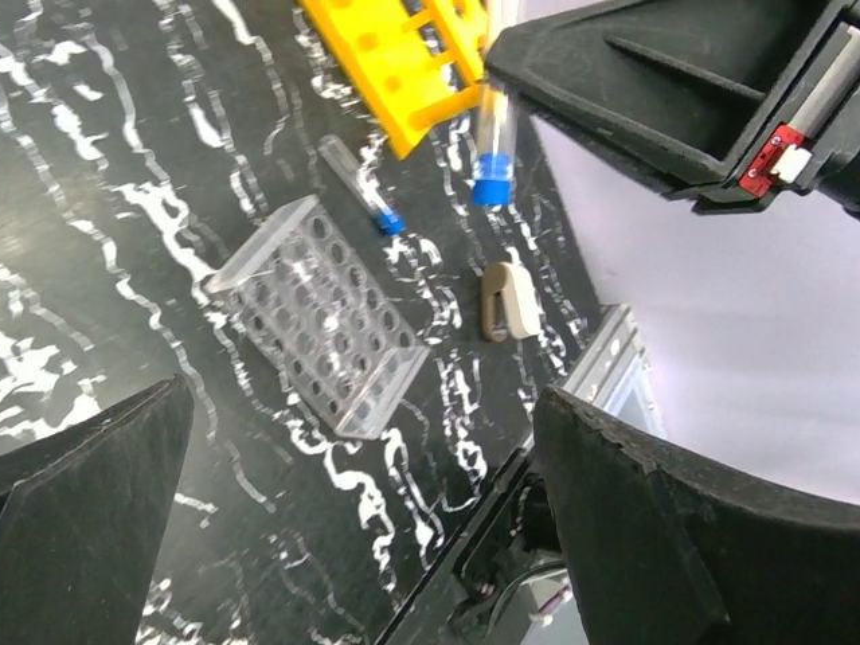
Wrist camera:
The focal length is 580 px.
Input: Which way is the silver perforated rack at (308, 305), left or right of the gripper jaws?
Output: I'm going with left.
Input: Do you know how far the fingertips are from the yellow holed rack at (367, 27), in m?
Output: It's 0.345 metres.
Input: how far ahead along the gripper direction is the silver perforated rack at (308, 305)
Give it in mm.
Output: About 162 millimetres, forward only.
